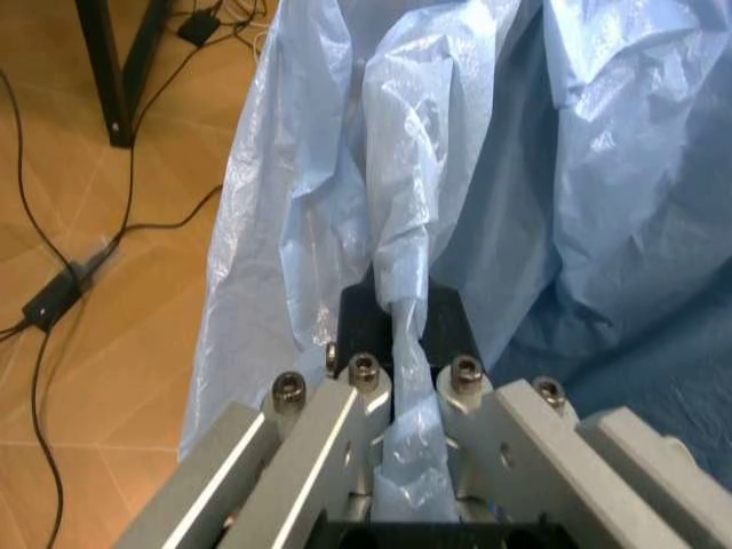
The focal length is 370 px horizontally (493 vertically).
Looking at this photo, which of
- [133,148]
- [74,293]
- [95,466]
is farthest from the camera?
[133,148]

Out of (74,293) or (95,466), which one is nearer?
(95,466)

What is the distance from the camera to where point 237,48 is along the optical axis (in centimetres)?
142.3

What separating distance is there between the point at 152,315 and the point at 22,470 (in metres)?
0.307

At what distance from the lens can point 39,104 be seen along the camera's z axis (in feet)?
3.493

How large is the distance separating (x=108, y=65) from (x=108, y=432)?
66.8cm

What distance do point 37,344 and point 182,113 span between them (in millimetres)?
660

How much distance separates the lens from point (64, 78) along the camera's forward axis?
1.133 metres

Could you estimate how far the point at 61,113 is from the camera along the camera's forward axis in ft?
3.513

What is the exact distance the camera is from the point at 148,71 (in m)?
1.233

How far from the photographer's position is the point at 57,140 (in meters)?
1.027

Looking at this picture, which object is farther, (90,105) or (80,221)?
(90,105)

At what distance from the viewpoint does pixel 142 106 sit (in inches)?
45.67

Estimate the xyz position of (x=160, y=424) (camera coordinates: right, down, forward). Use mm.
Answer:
(-423, 227, 772)

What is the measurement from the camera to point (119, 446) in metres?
0.737

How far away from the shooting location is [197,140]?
3.803 feet

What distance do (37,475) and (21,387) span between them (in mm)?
148

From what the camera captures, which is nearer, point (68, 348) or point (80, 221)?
point (68, 348)

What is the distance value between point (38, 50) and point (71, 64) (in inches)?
3.91

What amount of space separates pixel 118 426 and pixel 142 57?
891mm

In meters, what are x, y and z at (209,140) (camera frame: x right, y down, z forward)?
(-0.487, -0.333, 1.174)

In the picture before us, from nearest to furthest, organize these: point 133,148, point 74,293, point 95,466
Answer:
point 95,466
point 74,293
point 133,148

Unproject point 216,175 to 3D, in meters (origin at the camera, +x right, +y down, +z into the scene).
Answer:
(-0.441, -0.236, 1.115)
